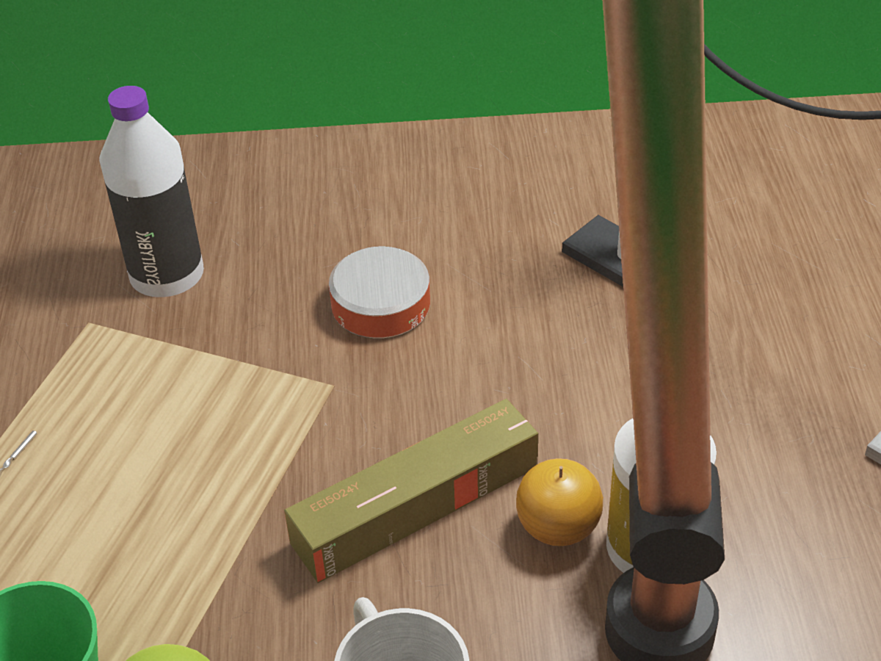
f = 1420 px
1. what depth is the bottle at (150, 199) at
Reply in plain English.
116.7 cm, roughly.
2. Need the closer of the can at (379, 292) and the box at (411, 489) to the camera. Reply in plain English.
The box, I think.
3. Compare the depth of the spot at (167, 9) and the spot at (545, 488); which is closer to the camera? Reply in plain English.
Going with the spot at (545, 488).
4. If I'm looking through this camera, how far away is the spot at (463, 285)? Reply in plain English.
124.3 cm.
